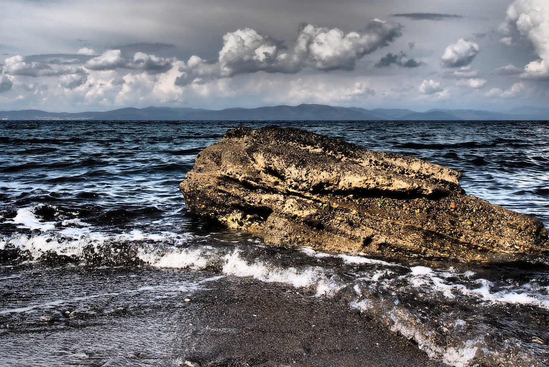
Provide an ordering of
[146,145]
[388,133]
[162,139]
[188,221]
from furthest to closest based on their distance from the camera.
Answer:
1. [388,133]
2. [162,139]
3. [146,145]
4. [188,221]

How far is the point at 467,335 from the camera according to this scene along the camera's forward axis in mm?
3518

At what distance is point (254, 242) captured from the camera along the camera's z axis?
20.1 ft

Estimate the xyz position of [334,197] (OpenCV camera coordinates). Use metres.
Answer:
(0.94, 0.23, 6.39)

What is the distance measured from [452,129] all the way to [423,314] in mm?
62105

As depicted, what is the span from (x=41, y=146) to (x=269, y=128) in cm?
2053

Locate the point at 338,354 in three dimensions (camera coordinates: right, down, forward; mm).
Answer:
(512, 1369, 3216)

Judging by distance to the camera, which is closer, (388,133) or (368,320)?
(368,320)

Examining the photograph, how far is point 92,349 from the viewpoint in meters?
3.18

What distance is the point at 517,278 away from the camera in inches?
193

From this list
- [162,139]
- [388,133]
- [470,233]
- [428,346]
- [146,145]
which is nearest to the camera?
[428,346]

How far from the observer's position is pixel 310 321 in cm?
379

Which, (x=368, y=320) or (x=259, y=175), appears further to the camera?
(x=259, y=175)

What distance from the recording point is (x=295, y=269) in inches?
197

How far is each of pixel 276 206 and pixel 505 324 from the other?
140 inches

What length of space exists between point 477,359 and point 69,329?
3.46m

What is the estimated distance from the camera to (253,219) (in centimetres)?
703

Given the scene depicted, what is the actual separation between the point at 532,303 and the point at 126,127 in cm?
6782

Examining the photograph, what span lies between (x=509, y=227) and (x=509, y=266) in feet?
3.00

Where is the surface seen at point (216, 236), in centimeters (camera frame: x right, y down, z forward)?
(-95, 87, 654)

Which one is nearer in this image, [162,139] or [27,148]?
[27,148]

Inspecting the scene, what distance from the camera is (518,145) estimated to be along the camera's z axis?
27510 millimetres

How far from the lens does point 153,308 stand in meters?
4.02
